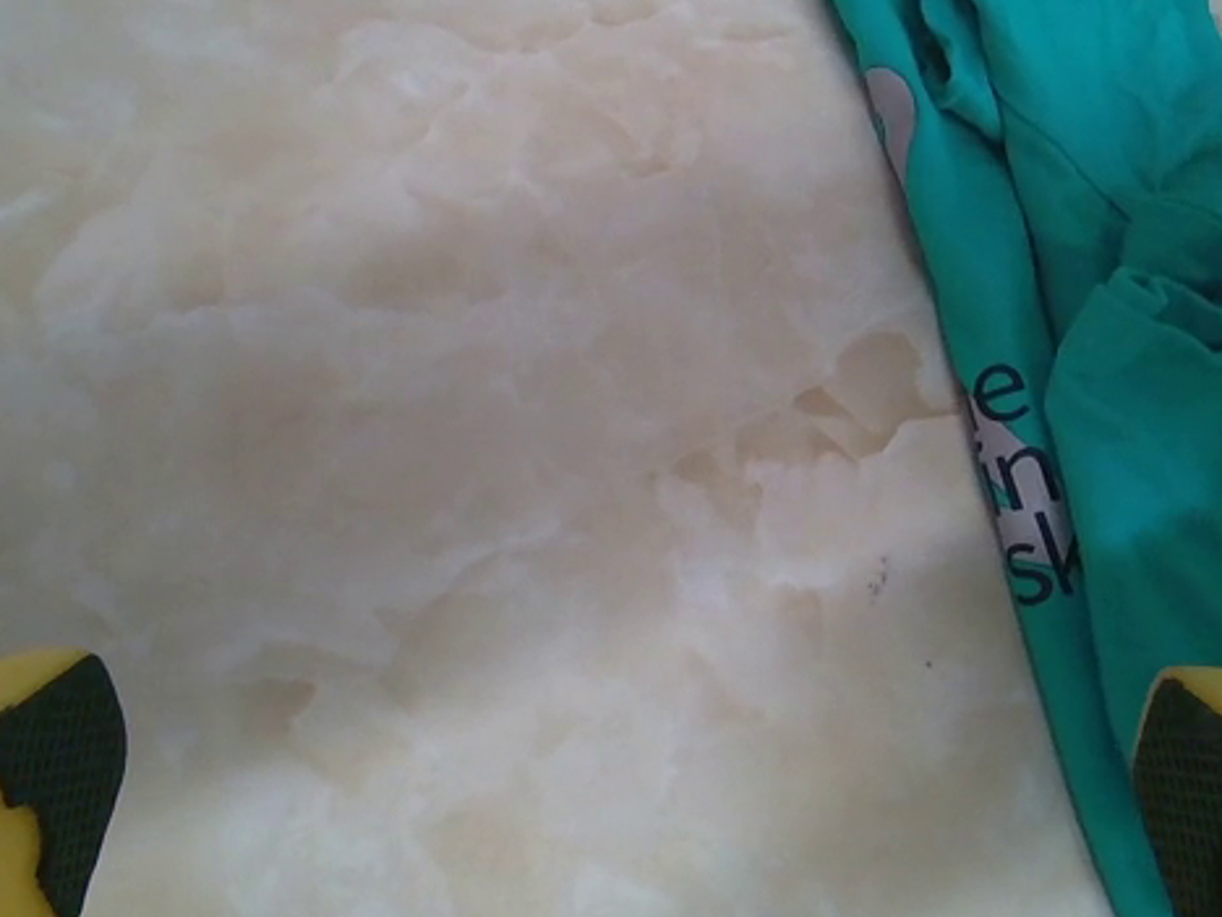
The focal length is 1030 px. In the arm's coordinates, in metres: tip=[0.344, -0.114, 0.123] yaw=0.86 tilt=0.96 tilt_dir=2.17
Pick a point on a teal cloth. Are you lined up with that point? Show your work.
Teal cloth: at (1197, 385)
Spot straight below the gripper: (422, 771)
Offset right in the image ≈ 0.167 m
Offset up in the image ≈ 0.085 m
Image right, in the arm's axes = (cos(yaw), sin(yaw)) = (cos(0.86), sin(0.86)) = (0.652, 0.758)
Image up, in the arm's axes = (-sin(yaw), cos(yaw)) = (-0.758, 0.652)
Move = offset right × image right + offset up × image up = 0.167 × (0.652, 0.758) + 0.085 × (-0.758, 0.652) = (0.044, 0.182) m
Target = tip + move = (0.344, -0.114) + (0.044, 0.182) = (0.388, 0.068) m
Distance to move = √(0.044² + 0.182²) = 0.187 m
Lined up (within 0.02 m)? 0.187 ≥ 0.02, so no
